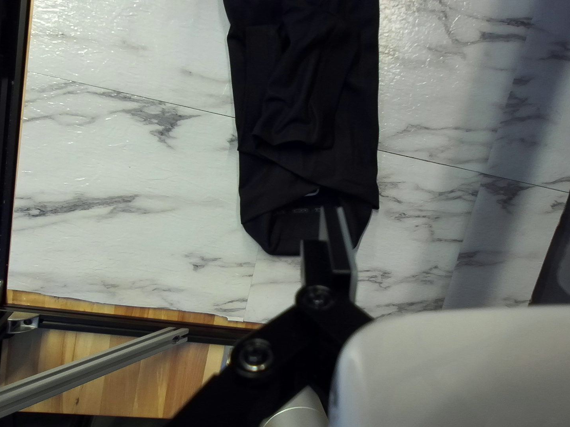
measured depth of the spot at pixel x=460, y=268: 647 mm
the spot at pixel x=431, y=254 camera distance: 632 mm
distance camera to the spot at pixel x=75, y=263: 533 mm
